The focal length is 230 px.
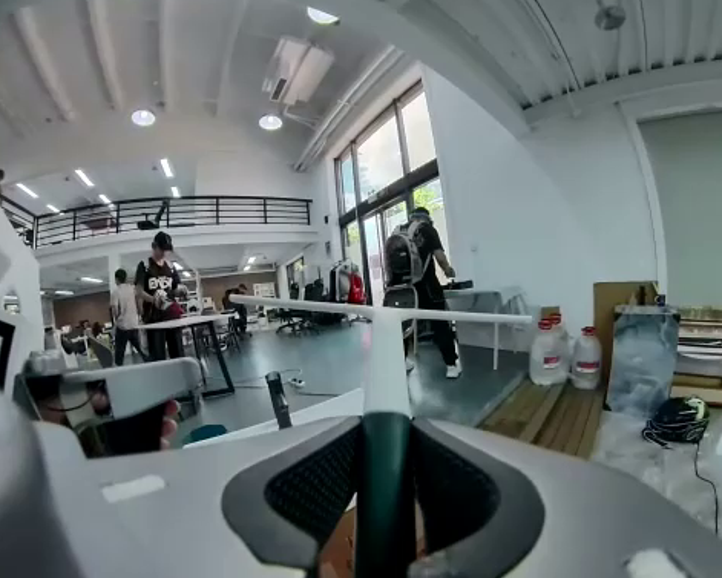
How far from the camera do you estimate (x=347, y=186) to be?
5458 mm

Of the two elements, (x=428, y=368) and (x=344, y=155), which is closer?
(x=428, y=368)

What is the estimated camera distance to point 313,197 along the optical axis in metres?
6.441

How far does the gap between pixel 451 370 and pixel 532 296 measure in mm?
1219

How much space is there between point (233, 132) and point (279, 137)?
128.4 cm

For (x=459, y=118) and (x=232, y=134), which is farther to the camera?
(x=232, y=134)

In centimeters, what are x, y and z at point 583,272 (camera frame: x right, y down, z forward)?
(206.2, -19.4, 159.4)

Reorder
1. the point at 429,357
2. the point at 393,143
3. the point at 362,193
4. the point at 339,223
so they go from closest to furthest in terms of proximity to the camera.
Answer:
the point at 429,357 → the point at 393,143 → the point at 362,193 → the point at 339,223

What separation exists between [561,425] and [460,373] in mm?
929

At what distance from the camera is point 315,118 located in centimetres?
512.2

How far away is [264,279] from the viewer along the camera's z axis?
8.562 meters

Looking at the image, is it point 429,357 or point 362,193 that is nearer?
point 429,357

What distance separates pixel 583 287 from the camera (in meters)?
1.603

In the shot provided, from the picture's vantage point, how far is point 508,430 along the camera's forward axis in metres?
1.052

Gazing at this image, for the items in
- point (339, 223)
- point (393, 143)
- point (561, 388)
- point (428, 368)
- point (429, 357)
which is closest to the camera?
point (561, 388)

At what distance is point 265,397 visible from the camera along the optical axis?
1806mm

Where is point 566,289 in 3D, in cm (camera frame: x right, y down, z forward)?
(198.7, -2.8, 174.4)

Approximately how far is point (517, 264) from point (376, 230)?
3.039m

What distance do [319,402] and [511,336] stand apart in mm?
1984

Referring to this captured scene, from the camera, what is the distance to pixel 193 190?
542.8cm

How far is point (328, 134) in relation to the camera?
4.979 m

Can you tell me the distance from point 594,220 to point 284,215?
656.0cm

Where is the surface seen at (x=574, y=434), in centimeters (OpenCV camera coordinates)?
(128.2, 88.9, 90.0)
